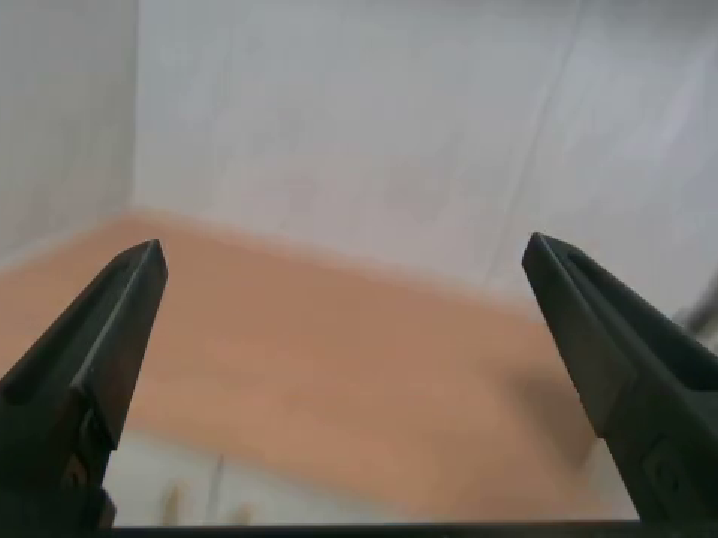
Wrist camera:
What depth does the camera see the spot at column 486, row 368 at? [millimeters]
652 millimeters
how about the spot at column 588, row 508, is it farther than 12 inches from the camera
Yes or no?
yes
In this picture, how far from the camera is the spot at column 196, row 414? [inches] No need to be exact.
18 inches
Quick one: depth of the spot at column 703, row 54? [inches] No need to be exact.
33 inches
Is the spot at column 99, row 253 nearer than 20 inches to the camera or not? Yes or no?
no
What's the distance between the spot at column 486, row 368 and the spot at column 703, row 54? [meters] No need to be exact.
0.63 meters
